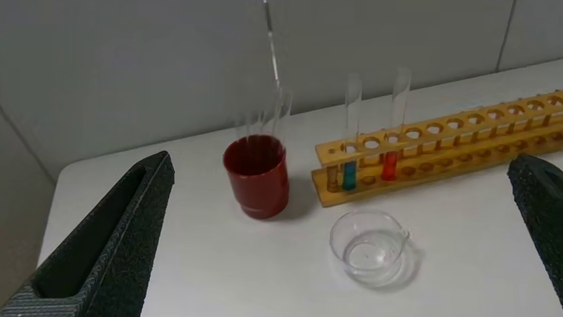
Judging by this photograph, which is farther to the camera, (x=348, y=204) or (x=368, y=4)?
(x=368, y=4)

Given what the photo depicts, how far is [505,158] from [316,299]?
34.1 cm

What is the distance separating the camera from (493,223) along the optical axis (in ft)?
1.739

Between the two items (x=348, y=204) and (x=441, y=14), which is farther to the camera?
(x=441, y=14)

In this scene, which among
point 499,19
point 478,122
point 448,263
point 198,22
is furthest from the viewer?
point 499,19

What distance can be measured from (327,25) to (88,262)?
63.5 cm

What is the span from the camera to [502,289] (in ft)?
1.536

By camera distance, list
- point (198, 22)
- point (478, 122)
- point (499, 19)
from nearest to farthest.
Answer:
point (478, 122), point (198, 22), point (499, 19)

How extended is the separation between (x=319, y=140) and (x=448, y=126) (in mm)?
205

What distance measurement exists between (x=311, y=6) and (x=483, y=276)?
43.5cm

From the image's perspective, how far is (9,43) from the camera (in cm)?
60.0

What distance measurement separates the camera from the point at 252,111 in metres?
0.754

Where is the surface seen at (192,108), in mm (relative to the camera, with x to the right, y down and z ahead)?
(-144, -81, 726)

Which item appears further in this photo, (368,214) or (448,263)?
(368,214)

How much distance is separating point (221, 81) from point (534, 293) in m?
0.522

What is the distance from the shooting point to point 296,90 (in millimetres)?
742

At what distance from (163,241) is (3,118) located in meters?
0.320

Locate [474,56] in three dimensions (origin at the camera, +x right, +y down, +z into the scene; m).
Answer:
(0.340, -0.179, 0.755)

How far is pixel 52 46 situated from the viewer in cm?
61.5

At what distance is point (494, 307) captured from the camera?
45.6 cm

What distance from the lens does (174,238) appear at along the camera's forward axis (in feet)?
1.923

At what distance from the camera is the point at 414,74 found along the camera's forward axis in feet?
2.501

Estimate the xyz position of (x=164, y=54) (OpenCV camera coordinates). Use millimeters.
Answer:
(-170, -152, 655)
